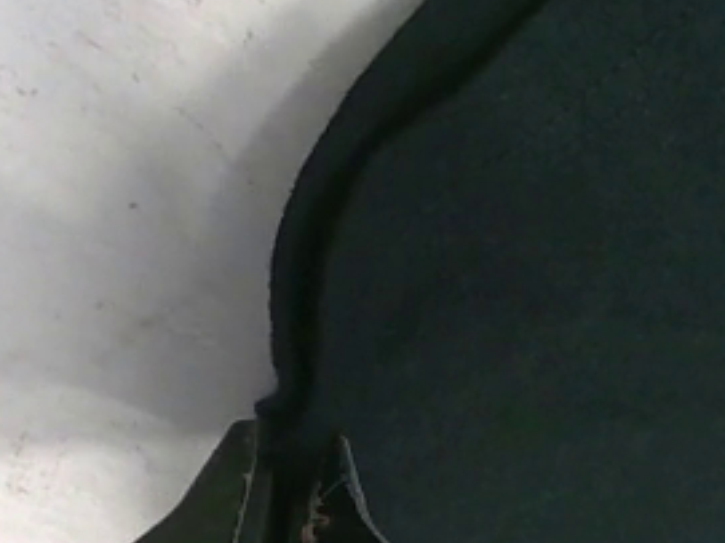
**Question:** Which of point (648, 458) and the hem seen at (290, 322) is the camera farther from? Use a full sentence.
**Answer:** Of point (648, 458) and the hem seen at (290, 322), the more remote from the camera is point (648, 458).

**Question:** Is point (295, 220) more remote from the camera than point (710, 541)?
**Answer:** nope

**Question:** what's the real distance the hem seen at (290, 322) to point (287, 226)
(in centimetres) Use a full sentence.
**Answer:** The estimated distance from point (287, 226) to the hem seen at (290, 322) is 1.4 cm.

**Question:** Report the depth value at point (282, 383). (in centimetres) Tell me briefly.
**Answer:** The photo places point (282, 383) at a depth of 14.9 cm.

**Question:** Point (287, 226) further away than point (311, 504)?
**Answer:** yep

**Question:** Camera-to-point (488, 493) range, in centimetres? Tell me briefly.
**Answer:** Point (488, 493) sits 17.0 cm from the camera.

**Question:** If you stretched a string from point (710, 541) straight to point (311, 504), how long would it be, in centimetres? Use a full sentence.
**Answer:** Point (311, 504) lies at a distance from point (710, 541) of about 10.9 cm.

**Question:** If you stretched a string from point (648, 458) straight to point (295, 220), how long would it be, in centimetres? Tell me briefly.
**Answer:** distance from point (648, 458) to point (295, 220) is roughly 7.9 cm

